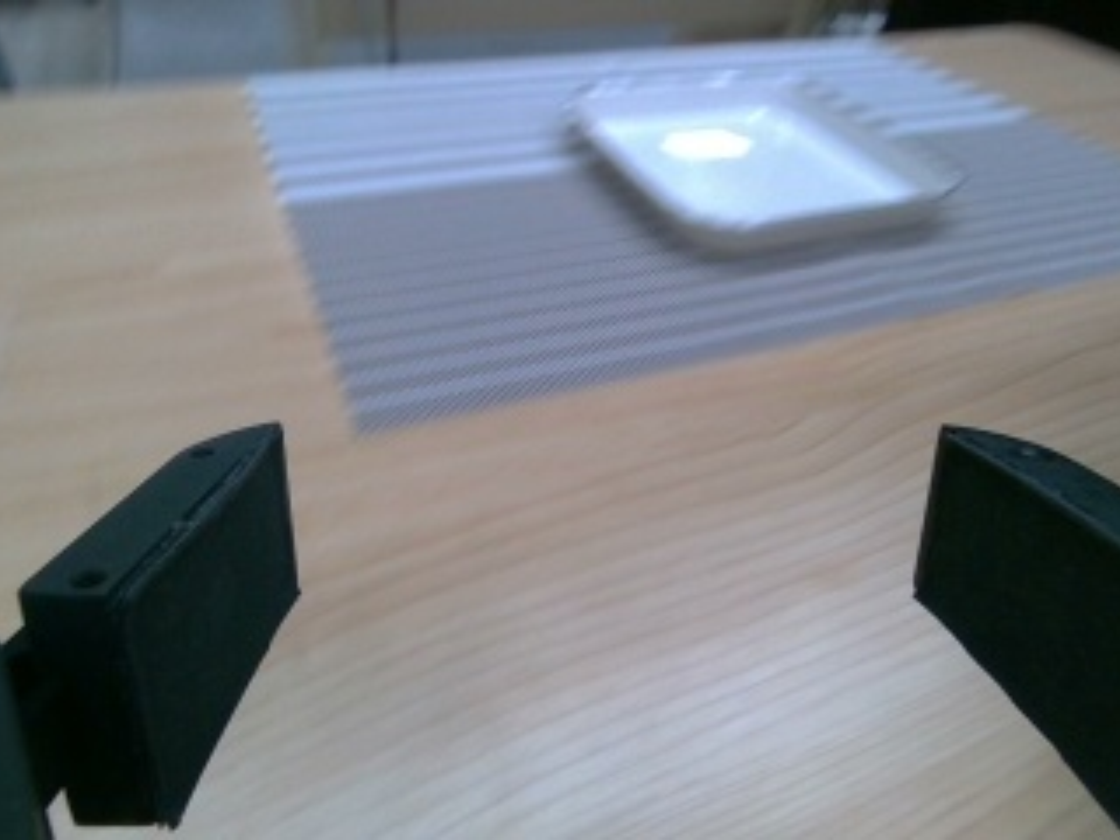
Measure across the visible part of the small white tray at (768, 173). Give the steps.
Actual span ≈ 16.0 cm
Edges: (613, 165), (956, 171)
Span in pixels = √((956 - 613)² + (171 - 165)²) = 343 px
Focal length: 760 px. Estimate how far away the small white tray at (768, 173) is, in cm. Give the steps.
Depth = focal length · actual span / span in pixels = 760 · 16.0 / 343 = 35.5 cm
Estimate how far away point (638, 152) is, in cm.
38.0
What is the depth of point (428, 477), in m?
0.216
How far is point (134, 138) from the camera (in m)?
0.359
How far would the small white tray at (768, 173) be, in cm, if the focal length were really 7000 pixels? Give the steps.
Depth = focal length · actual span / span in pixels = 7000 · 16.0 / 343 = 326.5 cm
